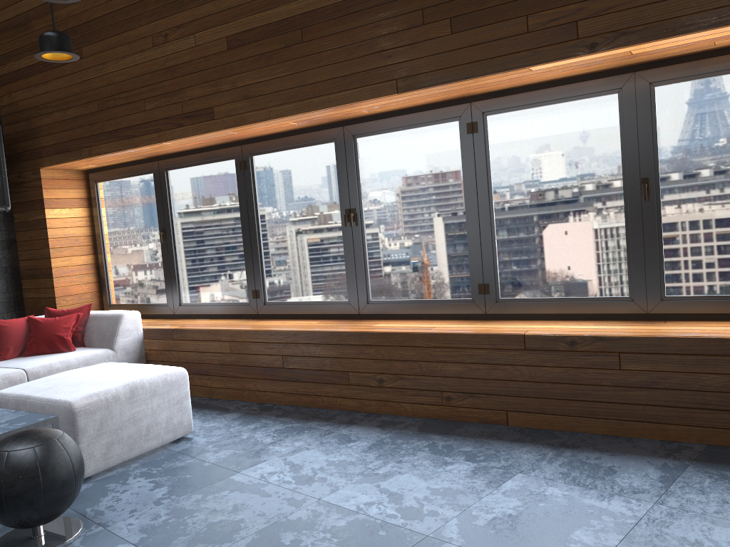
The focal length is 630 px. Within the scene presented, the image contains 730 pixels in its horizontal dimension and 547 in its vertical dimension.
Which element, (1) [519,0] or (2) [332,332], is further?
(2) [332,332]

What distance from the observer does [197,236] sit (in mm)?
5353

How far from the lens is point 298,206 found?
477cm

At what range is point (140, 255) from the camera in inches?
226

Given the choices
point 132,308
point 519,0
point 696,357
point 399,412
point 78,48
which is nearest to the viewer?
point 696,357

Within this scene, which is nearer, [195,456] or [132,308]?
[195,456]

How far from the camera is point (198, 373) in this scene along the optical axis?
15.9 ft

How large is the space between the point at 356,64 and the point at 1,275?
13.2ft

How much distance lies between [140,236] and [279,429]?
2.70 metres

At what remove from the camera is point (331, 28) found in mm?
3914

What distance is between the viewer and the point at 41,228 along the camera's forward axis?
5.68m

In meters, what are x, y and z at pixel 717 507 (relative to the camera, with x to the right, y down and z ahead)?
(1.36, 0.91, 2.44)

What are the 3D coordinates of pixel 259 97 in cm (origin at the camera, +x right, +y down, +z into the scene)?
(-71, -118, 426)

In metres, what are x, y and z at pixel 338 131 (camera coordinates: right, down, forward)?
(-0.19, -1.00, 4.50)

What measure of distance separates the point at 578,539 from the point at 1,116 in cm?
594

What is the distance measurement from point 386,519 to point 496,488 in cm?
53

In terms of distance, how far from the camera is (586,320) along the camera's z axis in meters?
3.73

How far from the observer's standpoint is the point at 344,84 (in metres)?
3.91

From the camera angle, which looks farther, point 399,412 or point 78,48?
point 78,48

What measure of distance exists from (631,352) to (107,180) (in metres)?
4.76

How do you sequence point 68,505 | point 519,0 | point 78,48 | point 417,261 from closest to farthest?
point 68,505 < point 519,0 < point 417,261 < point 78,48

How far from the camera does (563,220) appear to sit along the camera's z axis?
12.4 ft

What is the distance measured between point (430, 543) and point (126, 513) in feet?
4.61
